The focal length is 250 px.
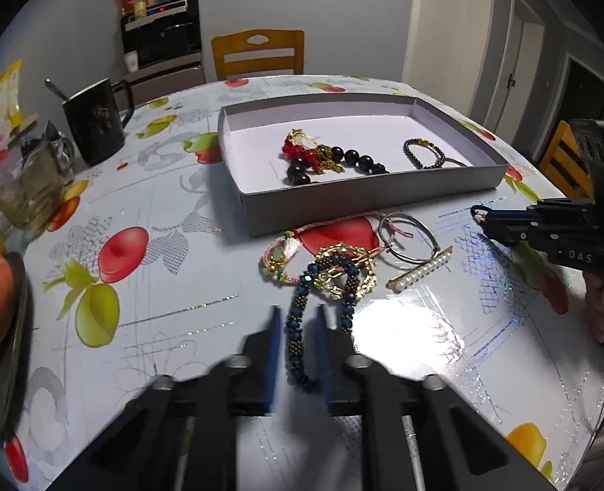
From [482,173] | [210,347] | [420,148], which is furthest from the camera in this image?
[420,148]

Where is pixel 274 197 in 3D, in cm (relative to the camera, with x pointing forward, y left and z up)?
(14.4, 1.6, 2.8)

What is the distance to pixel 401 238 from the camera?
169 millimetres

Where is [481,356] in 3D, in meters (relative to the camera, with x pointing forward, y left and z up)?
(0.109, -0.109, -0.066)

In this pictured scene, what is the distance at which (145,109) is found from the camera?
398 mm

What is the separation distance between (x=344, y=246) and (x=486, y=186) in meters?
0.20

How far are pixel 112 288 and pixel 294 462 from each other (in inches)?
6.15

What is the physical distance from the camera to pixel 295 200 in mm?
151

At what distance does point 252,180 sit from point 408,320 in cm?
16.3

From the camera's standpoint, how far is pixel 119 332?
0.12m

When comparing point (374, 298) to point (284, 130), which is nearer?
point (374, 298)

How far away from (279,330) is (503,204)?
0.27 meters

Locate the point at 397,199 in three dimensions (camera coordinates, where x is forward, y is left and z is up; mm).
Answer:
(183, -75, 36)

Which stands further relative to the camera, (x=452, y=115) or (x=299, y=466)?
(x=452, y=115)

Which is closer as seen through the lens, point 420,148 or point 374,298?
point 374,298

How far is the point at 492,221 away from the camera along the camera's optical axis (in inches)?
6.39

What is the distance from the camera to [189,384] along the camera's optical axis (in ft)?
0.22

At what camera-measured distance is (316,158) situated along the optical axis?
213mm

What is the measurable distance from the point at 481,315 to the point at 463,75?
2.45 metres

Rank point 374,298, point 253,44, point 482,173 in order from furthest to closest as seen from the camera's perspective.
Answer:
1. point 253,44
2. point 482,173
3. point 374,298

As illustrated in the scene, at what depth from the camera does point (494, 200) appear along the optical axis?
0.21m

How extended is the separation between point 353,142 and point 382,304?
0.19m

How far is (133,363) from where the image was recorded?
10.4cm
